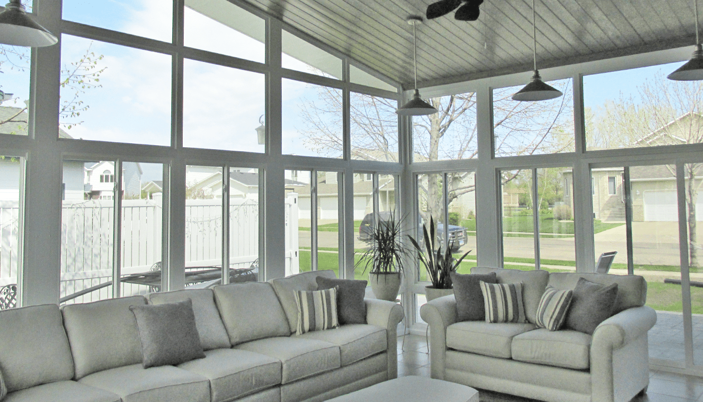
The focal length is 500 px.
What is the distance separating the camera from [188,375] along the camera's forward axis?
3.27 m

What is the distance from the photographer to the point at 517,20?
4695mm

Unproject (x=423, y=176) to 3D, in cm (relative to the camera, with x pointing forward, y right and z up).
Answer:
(700, 101, 35)

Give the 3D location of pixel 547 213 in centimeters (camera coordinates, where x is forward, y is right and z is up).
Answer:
(584, 231, -15)

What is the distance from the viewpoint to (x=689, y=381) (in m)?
4.72

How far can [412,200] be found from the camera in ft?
23.0

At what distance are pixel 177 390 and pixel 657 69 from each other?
535cm

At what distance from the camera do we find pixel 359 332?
4457 mm

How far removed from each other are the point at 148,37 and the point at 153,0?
1.20ft

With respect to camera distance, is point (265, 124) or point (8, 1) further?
point (265, 124)

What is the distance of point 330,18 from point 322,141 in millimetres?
1421

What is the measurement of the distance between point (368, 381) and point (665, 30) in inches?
171

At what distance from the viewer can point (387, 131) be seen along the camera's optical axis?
6867 millimetres

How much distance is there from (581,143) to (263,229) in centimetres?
366

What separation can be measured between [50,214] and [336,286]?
8.29ft

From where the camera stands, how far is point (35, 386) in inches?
120

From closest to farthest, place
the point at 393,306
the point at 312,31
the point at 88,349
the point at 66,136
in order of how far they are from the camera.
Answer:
the point at 88,349 < the point at 66,136 < the point at 393,306 < the point at 312,31

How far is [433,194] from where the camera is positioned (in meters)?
6.88

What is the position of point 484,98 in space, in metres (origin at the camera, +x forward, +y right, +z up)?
(6.26, 1.68, 1.30)

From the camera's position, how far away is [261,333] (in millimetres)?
4332

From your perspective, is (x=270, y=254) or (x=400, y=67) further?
(x=400, y=67)

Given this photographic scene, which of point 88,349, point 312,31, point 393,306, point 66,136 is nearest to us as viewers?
point 88,349

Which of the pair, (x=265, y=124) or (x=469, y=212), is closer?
(x=265, y=124)
